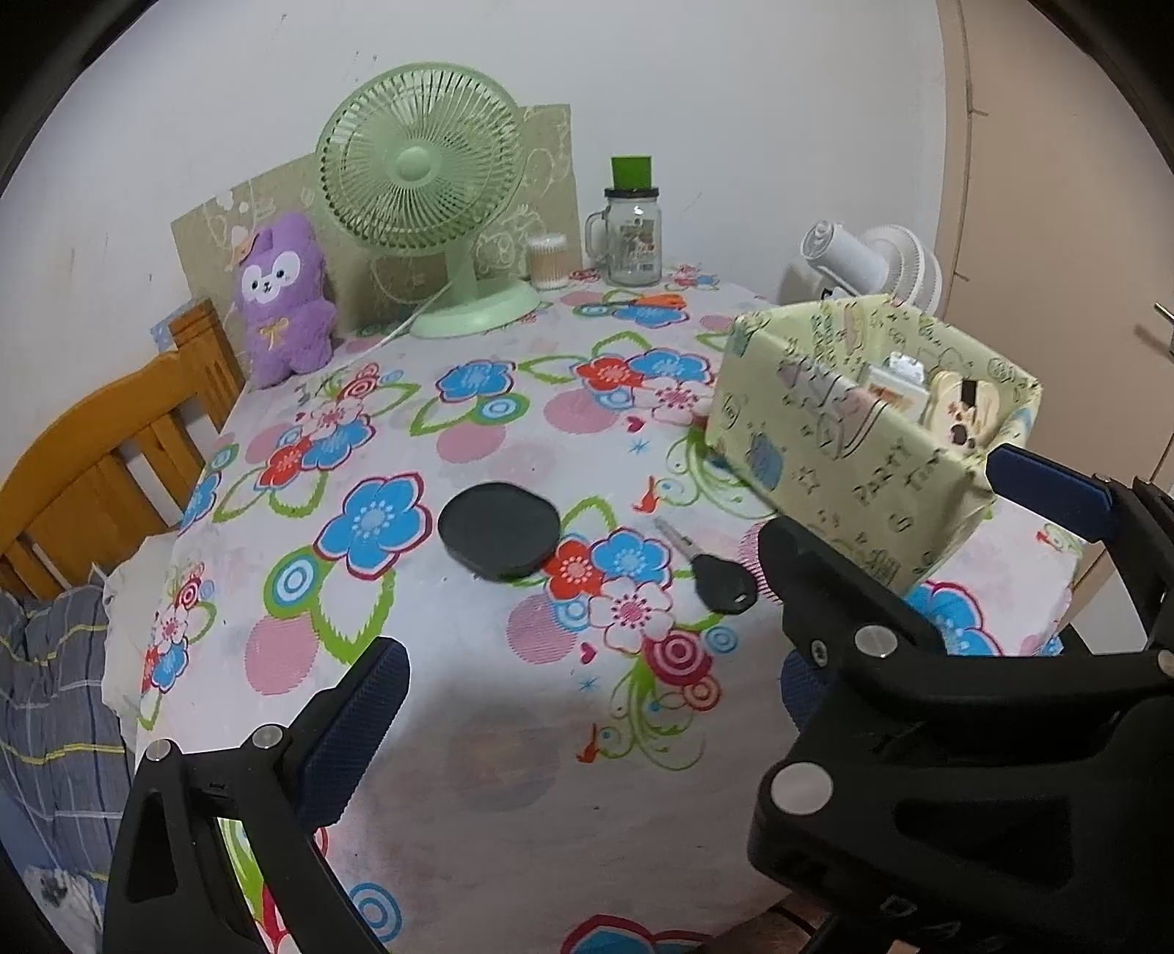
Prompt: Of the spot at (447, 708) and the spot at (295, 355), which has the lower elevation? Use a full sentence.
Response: The one that's lower is the spot at (447, 708).

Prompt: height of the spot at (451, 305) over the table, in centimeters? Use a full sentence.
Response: Measured up from the table, the spot at (451, 305) is at 2 cm.

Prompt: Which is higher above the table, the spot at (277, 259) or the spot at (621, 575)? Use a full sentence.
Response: The one that's higher is the spot at (277, 259).

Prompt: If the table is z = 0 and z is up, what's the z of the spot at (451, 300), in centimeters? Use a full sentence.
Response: The spot at (451, 300) is 3 cm above the table.

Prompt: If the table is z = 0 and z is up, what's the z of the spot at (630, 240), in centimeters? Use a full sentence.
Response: The spot at (630, 240) is 7 cm above the table.

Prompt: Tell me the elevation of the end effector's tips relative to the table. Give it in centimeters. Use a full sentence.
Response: The tool tip's height over the table is 7 cm.

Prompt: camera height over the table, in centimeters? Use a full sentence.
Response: The camera is 19 cm above the table.

